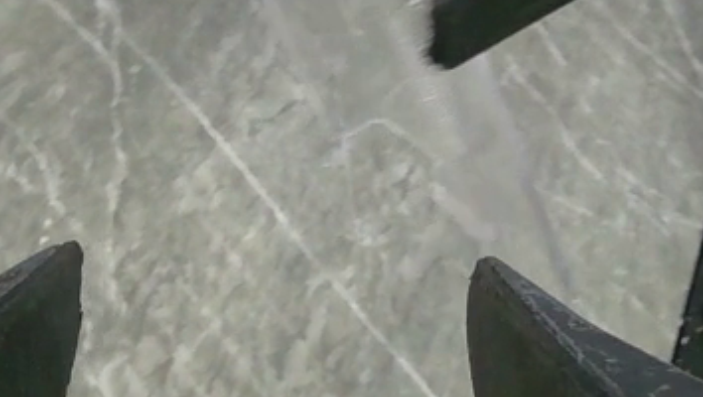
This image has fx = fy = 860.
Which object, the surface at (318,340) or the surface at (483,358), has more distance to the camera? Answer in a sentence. Of the surface at (318,340) and the surface at (483,358), the camera is farther from the surface at (318,340).
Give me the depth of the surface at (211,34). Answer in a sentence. The camera is separated from the surface at (211,34) by 0.572 m.
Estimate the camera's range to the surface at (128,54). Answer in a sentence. From the lens, the surface at (128,54) is about 0.544 m away.
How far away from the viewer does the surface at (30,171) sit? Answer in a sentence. Along the camera's viewing axis, the surface at (30,171) is 0.484 m out.
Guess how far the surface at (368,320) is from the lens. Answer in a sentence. From where the picture was taken, the surface at (368,320) is about 0.505 m away.
